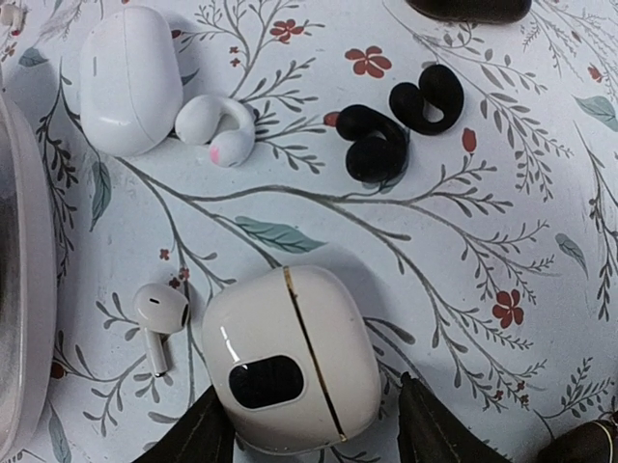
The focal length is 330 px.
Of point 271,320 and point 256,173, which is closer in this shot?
point 271,320

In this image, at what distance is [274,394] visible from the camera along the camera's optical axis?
74 mm

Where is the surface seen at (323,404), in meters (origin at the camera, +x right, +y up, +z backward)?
(0.003, -0.043, -0.074)

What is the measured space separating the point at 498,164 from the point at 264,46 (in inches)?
3.94

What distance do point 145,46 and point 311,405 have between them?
122mm

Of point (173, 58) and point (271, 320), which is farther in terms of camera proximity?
point (173, 58)

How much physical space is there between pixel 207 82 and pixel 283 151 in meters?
0.043

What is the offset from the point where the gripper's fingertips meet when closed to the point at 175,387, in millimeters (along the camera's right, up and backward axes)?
(-47, -1, -3)

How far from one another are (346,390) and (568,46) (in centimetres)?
18.9

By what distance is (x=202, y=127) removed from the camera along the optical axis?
98mm

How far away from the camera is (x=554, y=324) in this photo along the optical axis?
9.8cm

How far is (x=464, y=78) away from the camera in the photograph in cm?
11.2

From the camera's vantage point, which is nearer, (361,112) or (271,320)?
(271,320)

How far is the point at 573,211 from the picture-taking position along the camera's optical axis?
104 millimetres

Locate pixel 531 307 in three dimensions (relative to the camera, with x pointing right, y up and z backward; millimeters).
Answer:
(80, -28, -99)

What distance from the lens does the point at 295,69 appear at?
113 mm

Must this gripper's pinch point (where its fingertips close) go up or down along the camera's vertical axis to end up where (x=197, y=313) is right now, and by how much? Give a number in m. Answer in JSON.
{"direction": "up", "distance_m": 0.025}

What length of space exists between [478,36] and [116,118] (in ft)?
0.485

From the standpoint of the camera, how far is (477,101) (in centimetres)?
11.1

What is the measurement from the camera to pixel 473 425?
93 mm

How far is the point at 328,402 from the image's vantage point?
0.243ft

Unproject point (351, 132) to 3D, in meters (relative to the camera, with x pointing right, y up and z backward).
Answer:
(0.013, 0.031, -0.101)

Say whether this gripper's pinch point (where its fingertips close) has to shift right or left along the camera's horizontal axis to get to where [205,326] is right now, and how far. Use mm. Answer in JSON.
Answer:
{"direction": "left", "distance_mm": 29}

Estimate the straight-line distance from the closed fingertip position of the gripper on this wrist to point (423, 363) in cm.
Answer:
3.7

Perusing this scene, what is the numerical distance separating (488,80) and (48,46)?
0.715 ft
